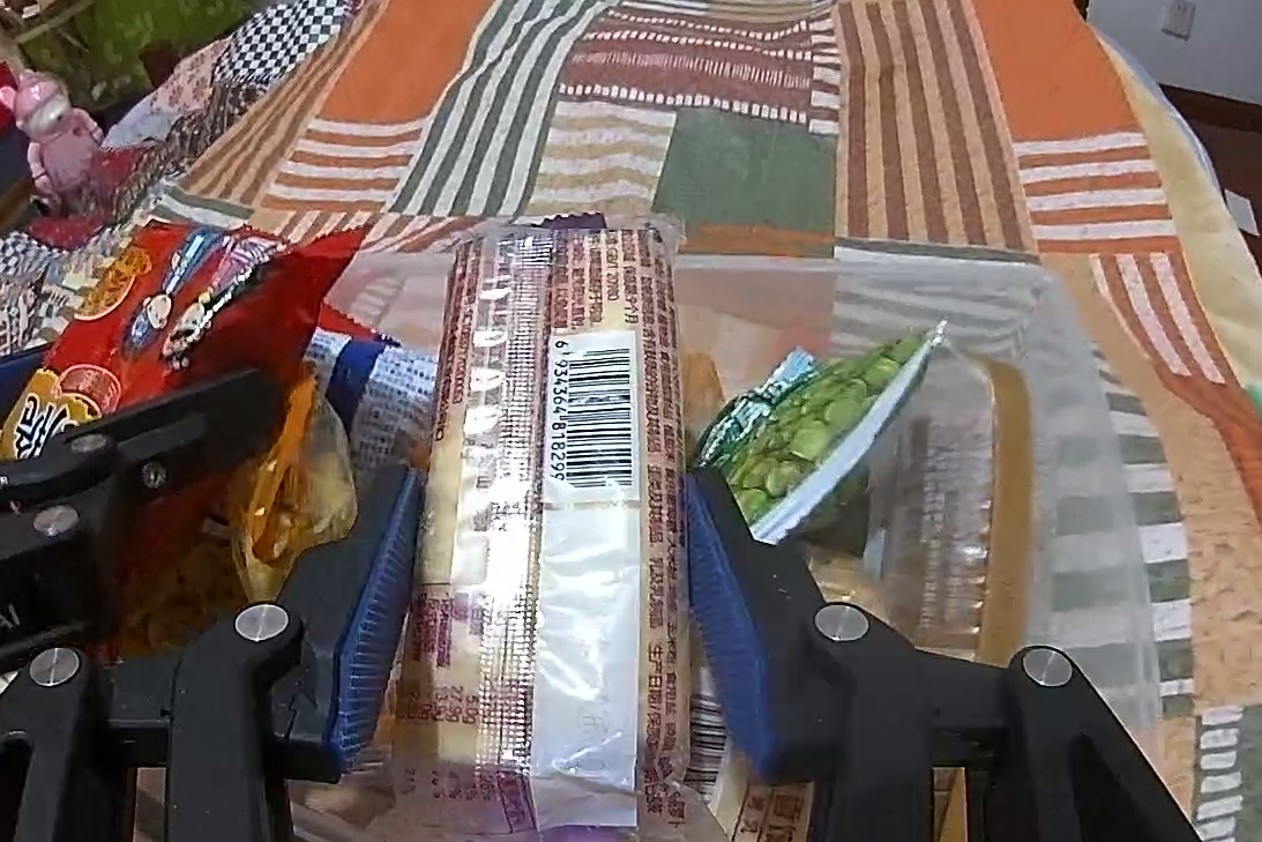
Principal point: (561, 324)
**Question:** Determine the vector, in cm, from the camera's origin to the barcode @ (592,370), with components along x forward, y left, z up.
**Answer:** (12.1, -0.9, -0.9)

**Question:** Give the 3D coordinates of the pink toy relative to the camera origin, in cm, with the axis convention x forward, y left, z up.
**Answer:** (86.2, 70.2, 25.8)

